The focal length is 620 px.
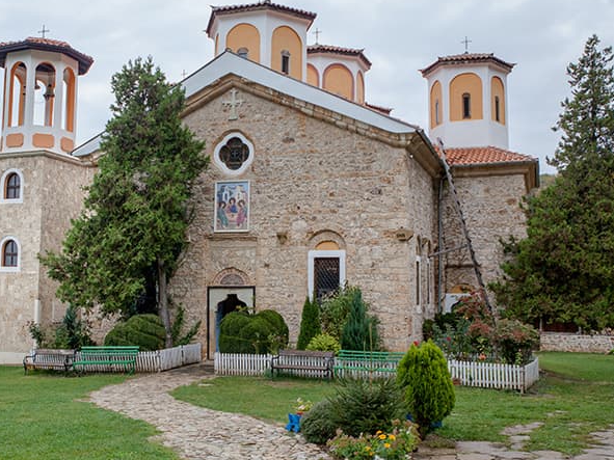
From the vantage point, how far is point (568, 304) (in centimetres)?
1809

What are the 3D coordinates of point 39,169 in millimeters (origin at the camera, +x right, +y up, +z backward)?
(-8245, 1867, -18585)

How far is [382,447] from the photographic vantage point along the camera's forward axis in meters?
6.90

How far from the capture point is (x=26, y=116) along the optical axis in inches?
744

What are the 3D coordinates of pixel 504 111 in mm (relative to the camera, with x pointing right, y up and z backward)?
(7446, 4496, -24278)

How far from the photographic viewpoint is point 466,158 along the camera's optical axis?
21.8 meters

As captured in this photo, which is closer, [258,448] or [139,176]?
[258,448]

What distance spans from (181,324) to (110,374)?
9.66 feet

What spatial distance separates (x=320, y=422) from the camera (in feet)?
26.2

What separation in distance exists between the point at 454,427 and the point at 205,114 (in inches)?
470

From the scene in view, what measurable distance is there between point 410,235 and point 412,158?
2612 mm

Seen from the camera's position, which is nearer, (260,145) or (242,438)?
(242,438)

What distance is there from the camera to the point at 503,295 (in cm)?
1884

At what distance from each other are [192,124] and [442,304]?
9.96 metres

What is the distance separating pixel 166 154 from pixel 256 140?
258cm

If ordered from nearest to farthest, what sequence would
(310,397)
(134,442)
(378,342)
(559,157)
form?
1. (134,442)
2. (310,397)
3. (378,342)
4. (559,157)

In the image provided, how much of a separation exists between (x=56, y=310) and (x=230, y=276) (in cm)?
596

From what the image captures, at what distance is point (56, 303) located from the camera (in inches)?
737

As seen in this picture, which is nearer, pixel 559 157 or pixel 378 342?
pixel 378 342

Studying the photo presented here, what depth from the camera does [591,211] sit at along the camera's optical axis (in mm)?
18246

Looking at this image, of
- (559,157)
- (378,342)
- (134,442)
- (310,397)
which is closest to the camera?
(134,442)

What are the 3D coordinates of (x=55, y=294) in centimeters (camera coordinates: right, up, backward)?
(-722, -185, -1731)

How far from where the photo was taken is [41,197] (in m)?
18.5
